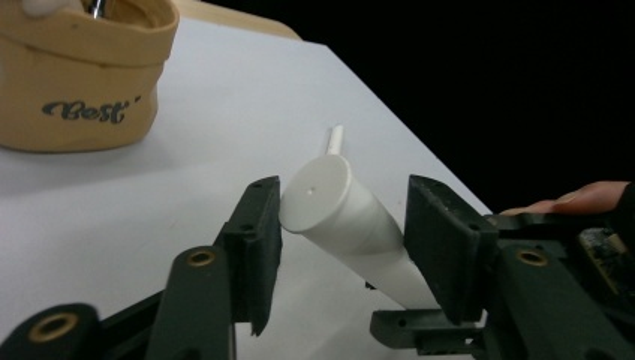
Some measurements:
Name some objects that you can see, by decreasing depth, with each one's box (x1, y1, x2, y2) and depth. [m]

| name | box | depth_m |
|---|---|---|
| white plastic stick | [326, 124, 343, 154] | 0.296 |
| tan fabric pot | [0, 0, 180, 153] | 0.137 |

